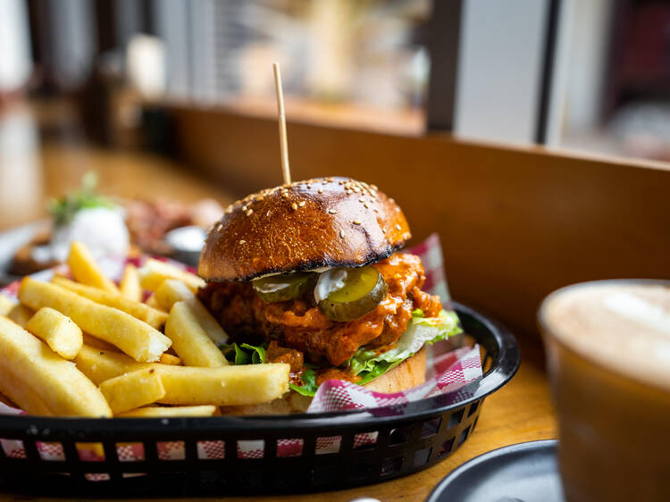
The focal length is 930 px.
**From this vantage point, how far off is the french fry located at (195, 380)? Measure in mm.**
Around 415 mm

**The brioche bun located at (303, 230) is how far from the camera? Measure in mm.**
Around 451 mm

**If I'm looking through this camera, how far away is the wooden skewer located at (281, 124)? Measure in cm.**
Around 49.7 cm

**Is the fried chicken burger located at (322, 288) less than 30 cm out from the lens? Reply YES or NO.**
NO

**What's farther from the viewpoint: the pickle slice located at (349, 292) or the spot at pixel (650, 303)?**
The pickle slice located at (349, 292)

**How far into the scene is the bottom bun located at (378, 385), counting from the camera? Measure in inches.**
Around 17.8 in

